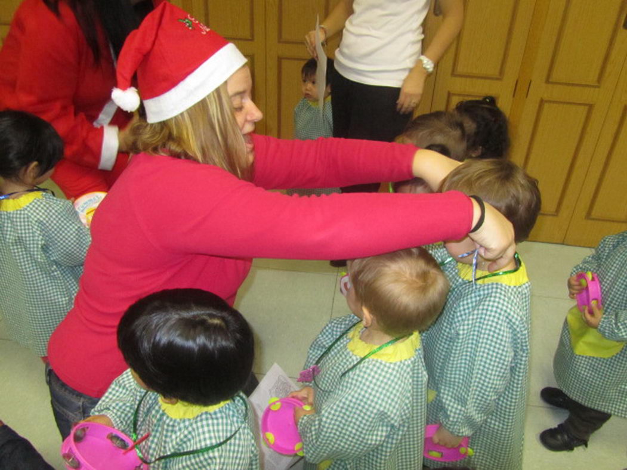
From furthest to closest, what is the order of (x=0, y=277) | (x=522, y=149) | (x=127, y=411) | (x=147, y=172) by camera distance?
(x=522, y=149) → (x=0, y=277) → (x=127, y=411) → (x=147, y=172)

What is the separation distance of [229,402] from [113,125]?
1110 millimetres

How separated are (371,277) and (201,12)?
2.70m

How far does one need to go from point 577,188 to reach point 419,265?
236 centimetres

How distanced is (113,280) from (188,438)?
0.37 metres

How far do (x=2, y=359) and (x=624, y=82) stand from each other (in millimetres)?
3384

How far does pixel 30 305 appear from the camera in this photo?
69.9 inches

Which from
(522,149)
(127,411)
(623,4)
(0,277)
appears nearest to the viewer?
(127,411)

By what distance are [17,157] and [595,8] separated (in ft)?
8.93

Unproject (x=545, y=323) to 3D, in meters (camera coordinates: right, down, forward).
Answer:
(1.19, 0.45, 2.50)

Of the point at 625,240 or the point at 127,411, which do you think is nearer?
the point at 127,411

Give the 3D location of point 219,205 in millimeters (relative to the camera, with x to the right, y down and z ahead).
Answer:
(-161, -51, 844)

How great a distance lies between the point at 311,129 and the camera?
9.68 feet

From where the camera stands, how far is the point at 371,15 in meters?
2.04

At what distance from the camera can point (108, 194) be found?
3.42 ft

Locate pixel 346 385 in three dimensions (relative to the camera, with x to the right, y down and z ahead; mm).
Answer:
(76, 340, 1109)

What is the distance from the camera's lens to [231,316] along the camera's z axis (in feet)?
3.19

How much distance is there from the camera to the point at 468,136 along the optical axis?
1.80m

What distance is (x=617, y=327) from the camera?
57.8 inches

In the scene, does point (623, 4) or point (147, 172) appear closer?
point (147, 172)

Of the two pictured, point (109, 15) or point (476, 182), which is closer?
point (476, 182)

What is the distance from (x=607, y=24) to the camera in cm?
253

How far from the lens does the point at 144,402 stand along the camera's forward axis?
3.64ft
